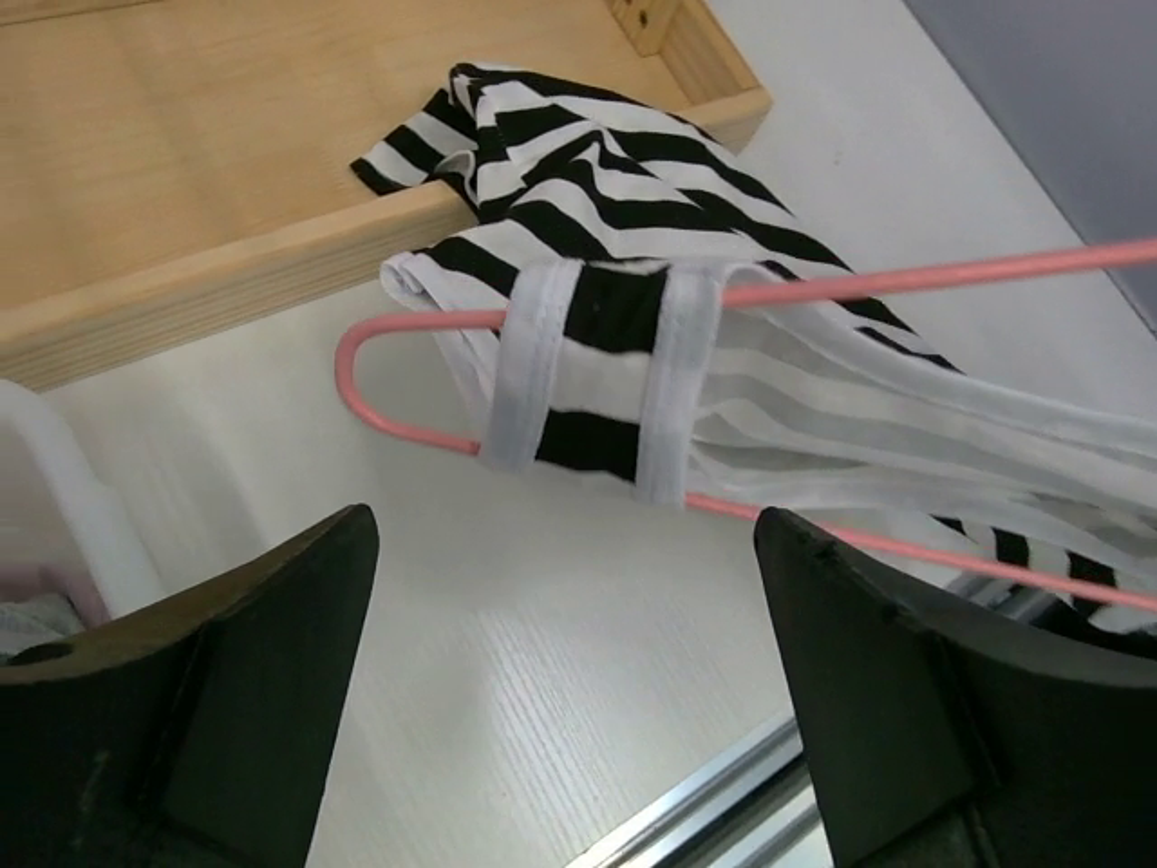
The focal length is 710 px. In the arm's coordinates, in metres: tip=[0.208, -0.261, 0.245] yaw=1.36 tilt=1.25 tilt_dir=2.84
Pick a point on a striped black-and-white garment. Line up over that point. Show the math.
Striped black-and-white garment: pixel (617, 226)
Spot straight below the gripper: (457, 636)
Error right in the picture ≈ 0.050 m
Error up in the picture ≈ 0.176 m
Picture right, in the arm's axes = (cos(yaw), sin(yaw)) = (cos(1.36), sin(1.36)) = (0.209, 0.978)
Picture up, in the arm's axes = (-sin(yaw), cos(yaw)) = (-0.978, 0.209)
Move = error right · picture right + error up · picture up = 0.050 · (0.209, 0.978) + 0.176 · (-0.978, 0.209) = (-0.162, 0.086) m
New position = tip + move = (0.208, -0.261) + (-0.162, 0.086) = (0.046, -0.175) m
Length of the move = √((-0.162)² + 0.086²) = 0.183 m
Lined up before the move (within 0.02 m)? 0.183 ≥ 0.02, so no
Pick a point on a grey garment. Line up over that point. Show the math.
Grey garment: pixel (42, 619)
Spot straight below the gripper: (457, 636)
Error right in the picture ≈ -0.144 m
Error up in the picture ≈ -0.009 m (as if seen from straight overhead; perspective puts the point's pixel above the landing spot)
Picture right, in the arm's axes = (cos(yaw), sin(yaw)) = (cos(1.36), sin(1.36)) = (0.209, 0.978)
Picture up, in the arm's axes = (-sin(yaw), cos(yaw)) = (-0.978, 0.209)
Move = error right · picture right + error up · picture up = -0.144 · (0.209, 0.978) + (-0.009) · (-0.978, 0.209) = (-0.021, -0.143) m
New position = tip + move = (0.208, -0.261) + (-0.021, -0.143) = (0.187, -0.404) m
Length of the move = √((-0.021)² + (-0.143)²) = 0.145 m
Lined up before the move (within 0.02 m)? 0.145 ≥ 0.02, so no
